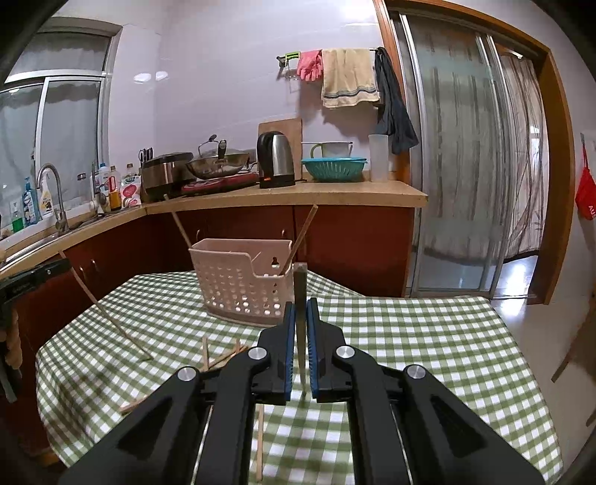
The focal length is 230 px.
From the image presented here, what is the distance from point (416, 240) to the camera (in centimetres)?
137.3

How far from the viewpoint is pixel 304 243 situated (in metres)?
0.738

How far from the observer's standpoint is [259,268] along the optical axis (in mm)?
418

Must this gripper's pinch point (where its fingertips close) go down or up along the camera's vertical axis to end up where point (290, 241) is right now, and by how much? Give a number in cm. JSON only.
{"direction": "up", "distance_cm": 5.2}

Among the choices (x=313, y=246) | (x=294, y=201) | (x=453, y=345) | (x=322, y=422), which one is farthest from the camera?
(x=313, y=246)

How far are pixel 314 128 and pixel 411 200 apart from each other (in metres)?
0.773

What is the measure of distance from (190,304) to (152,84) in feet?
6.207

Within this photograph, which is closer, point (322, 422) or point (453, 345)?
point (322, 422)

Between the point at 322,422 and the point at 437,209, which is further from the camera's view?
the point at 437,209

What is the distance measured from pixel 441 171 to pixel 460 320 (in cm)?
125.1

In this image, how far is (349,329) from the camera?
0.376 metres

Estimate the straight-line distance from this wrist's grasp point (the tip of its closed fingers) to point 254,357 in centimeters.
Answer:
6.1

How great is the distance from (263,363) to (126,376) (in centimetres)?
37.1

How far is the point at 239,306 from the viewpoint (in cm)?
39.4

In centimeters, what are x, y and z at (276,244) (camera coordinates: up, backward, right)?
(1.2, -39.4, -4.1)

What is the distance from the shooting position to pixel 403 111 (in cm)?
86.8

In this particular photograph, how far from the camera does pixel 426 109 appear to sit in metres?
1.093

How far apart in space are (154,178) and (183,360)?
39.21 inches

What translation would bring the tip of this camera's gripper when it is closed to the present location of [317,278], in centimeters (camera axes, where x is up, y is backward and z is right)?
(-4.2, -53.1, 5.1)

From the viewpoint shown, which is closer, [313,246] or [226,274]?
[226,274]

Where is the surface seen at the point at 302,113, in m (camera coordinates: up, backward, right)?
(0.752, -1.089, 0.015)

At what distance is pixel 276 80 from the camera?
104.1cm

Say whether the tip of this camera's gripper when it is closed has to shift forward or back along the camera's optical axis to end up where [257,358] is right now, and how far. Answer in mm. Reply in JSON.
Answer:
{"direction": "back", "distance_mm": 59}

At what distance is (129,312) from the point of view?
0.423m

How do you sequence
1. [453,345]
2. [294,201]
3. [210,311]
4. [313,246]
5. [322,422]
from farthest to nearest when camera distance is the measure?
1. [313,246]
2. [294,201]
3. [210,311]
4. [453,345]
5. [322,422]

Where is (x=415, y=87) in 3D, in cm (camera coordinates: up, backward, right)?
(94.0, -93.7, 66.5)

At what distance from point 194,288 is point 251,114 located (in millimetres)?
1093
